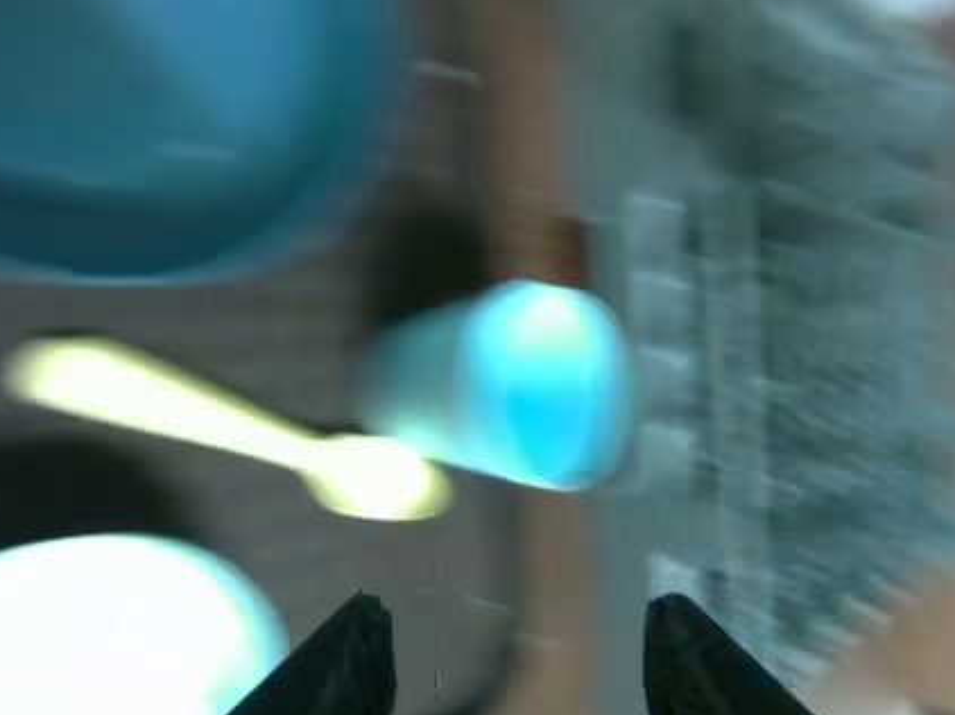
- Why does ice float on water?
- Ice floats because it is less dense than liquid water.
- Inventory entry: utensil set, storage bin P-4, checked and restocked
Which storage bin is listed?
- P-4
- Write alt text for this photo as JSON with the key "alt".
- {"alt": "Blurred view past two black gripper fingers of a light-blue cup and a pale yellow spoon on a dark surface"}
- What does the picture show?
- A blurry wrist-camera view shows a light-blue cup lying on its side near a pale yellow spoon on a dark surface, with a blue container, a bright white round object and two black gripper fingers at the edges.
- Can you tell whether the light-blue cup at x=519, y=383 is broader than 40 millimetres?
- yep
